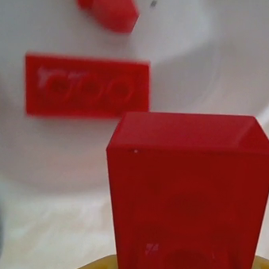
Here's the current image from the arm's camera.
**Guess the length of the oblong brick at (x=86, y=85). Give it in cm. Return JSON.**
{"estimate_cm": 6.4}

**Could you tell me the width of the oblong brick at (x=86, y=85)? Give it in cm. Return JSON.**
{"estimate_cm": 3.1}

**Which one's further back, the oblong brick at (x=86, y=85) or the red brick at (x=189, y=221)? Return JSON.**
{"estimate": "oblong brick"}

